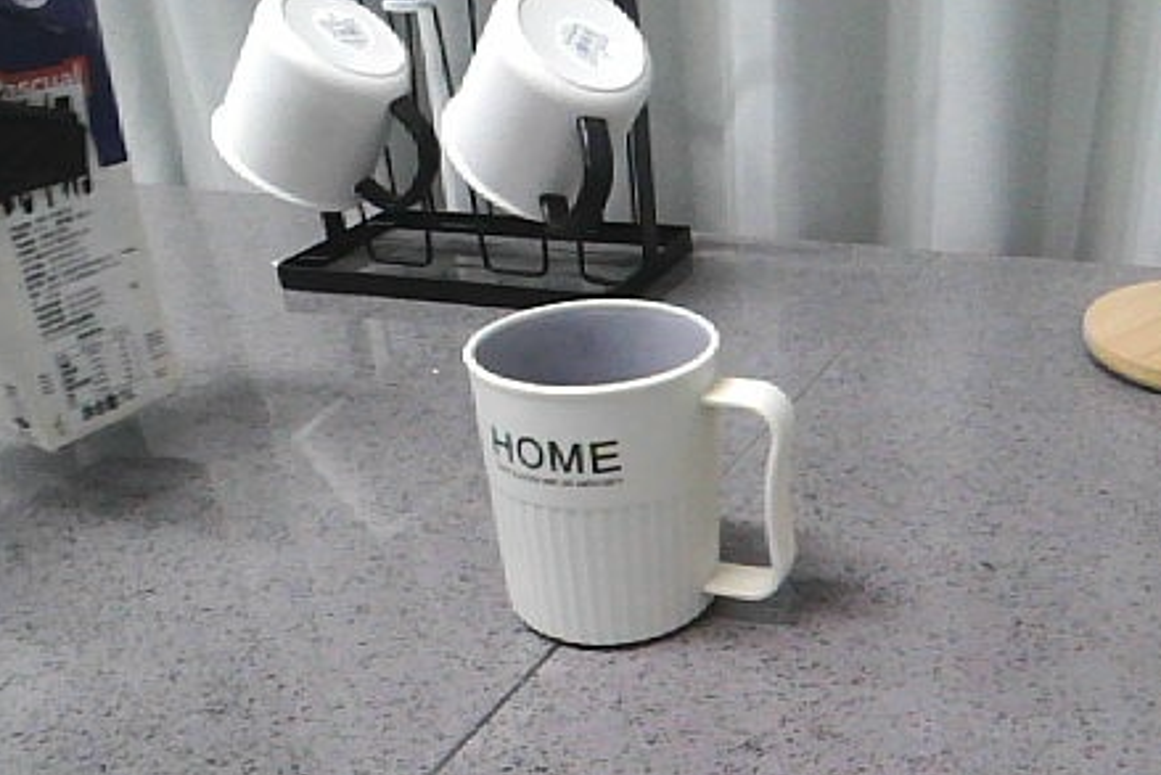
Input: Tell me if the cup at (x=601, y=395) is wider than 0.05m. (yes/no)
Output: yes
Input: how far away is the mug handle at (x=749, y=395) from the camera in this shot
In m, please. Roughly is fine.
Output: around 0.41m
Input: Calculate the distance from the mug handle at (x=749, y=395) to the cup at (x=601, y=395). In m, please. Roughly is fine.
Output: around 0.05m
